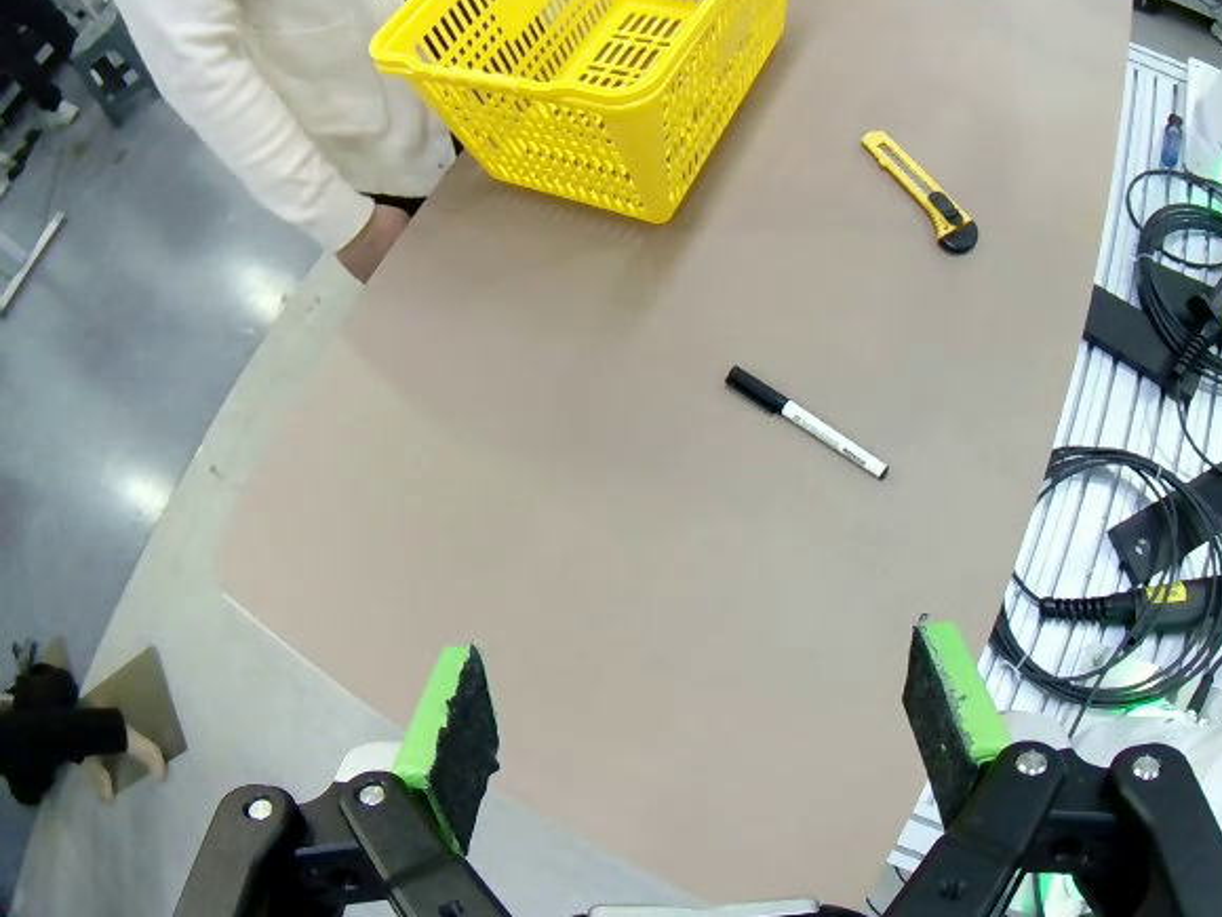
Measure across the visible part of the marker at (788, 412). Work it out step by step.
True size ≈ 13.5 cm
Edge pixels: (729, 373), (883, 475)
Size in the image = √((883 − 729)² + (475 − 373)²) = 185 px
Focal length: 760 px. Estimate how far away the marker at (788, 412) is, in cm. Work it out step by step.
Distance from the camera = focal length × true size ÷ size in the image = 760 × 13.5 ÷ 185 = 55.5 cm
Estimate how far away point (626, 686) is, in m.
0.49
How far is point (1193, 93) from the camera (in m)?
0.76
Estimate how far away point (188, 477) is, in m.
1.69
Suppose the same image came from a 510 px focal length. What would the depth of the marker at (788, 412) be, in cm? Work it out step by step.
Distance from the camera = focal length × true size ÷ size in the image = 510 × 13.5 ÷ 185 = 37.2 cm
